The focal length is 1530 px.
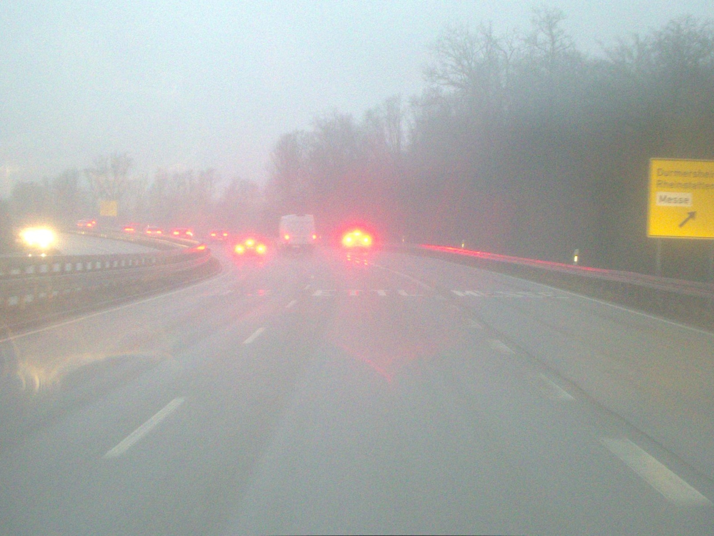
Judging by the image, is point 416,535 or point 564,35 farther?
point 564,35

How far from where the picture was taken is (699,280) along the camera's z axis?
1706 inches

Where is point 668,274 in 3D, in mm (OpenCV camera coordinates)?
(8865, 186, 43428)

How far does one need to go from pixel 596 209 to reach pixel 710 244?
132 inches

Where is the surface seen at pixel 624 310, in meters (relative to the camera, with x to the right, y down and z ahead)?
(7.65, 1.20, 43.65)

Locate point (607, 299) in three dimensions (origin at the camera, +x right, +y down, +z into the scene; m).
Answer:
(7.18, 0.89, 43.78)

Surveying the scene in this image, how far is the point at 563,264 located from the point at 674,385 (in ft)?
15.2

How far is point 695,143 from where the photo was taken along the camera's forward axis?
43.3 metres

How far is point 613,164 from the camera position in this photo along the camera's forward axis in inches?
1716

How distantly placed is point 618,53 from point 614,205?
426cm

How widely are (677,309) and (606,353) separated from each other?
2.35m

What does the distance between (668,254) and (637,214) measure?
143 cm

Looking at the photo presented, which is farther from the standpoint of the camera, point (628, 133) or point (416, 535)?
point (628, 133)

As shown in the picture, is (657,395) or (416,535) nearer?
(416,535)

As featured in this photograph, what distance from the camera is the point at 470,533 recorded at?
840cm

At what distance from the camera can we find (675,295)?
142 ft

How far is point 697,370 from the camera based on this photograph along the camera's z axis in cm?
4331

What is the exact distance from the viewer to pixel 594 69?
43.5 m

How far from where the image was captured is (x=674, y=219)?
142 ft

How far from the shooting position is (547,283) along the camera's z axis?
4395 centimetres

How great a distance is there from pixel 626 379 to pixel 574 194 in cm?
547
